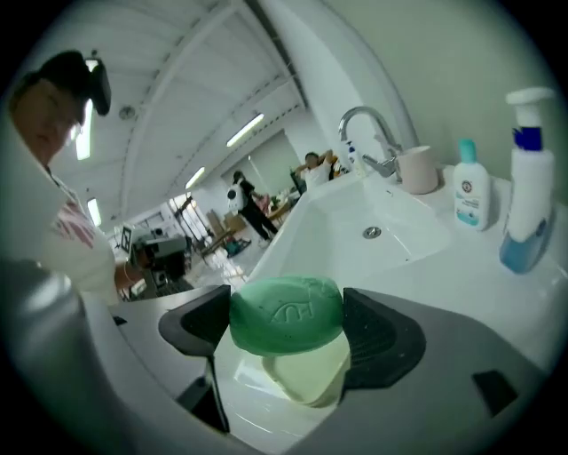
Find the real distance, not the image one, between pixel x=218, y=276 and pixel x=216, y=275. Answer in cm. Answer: approximately 16 cm
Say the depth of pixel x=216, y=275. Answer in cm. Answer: approximately 267 cm
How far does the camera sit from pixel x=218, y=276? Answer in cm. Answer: approximately 256 cm
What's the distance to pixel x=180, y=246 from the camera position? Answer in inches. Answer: approximately 9 in
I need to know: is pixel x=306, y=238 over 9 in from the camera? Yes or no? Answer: yes
